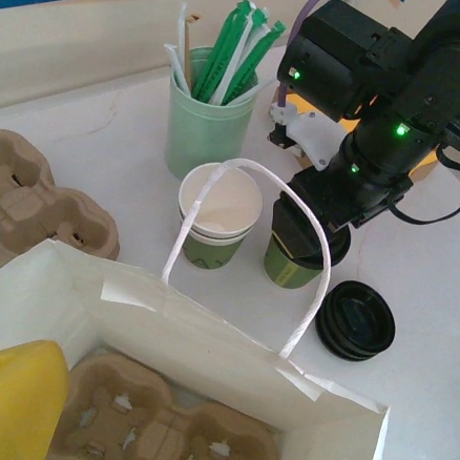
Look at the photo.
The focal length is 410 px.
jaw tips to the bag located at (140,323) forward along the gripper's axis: 16.7 cm
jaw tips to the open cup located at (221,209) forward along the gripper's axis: 32.0 cm
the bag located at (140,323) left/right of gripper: Left
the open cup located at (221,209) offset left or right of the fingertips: 5.0 cm to the left
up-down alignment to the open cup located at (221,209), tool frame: 11.8 cm down
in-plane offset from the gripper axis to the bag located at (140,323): 9.5 cm to the left, then 13.8 cm down
